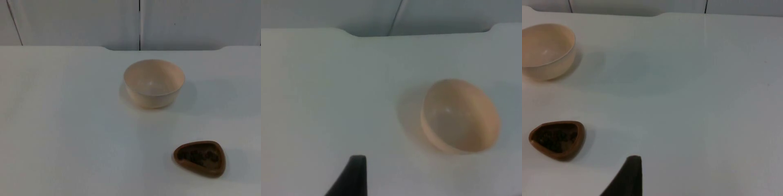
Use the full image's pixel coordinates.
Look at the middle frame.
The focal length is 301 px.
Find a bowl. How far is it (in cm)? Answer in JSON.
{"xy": [460, 115], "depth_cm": 59.6}
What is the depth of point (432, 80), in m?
0.648
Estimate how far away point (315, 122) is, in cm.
53.8
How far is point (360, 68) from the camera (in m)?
0.623
